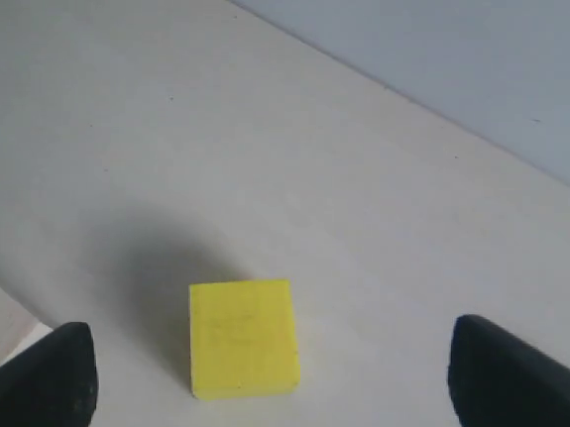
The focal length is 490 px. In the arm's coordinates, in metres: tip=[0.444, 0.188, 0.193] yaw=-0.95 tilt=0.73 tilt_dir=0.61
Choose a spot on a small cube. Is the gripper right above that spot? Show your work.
Small cube: at (243, 324)
Going straight down, the gripper lands at: (258, 385)
Offset right in the image ≈ -0.010 m
Offset up in the image ≈ 0.033 m
Image right, in the arm's axes = (cos(yaw), sin(yaw)) = (cos(-0.95), sin(-0.95)) = (0.582, -0.813)
Image up, in the arm's axes = (-sin(yaw), cos(yaw)) = (0.813, 0.582)
Move = offset right × image right + offset up × image up = -0.010 × (0.582, -0.813) + 0.033 × (0.813, 0.582) = (0.021, 0.027) m
New position = tip + move = (0.444, 0.188) + (0.021, 0.027) = (0.465, 0.215) m
Length of the move = √(0.021² + 0.027²) = 0.034 m
Lined up (within 0.02 m)? 0.034 ≥ 0.02, so no
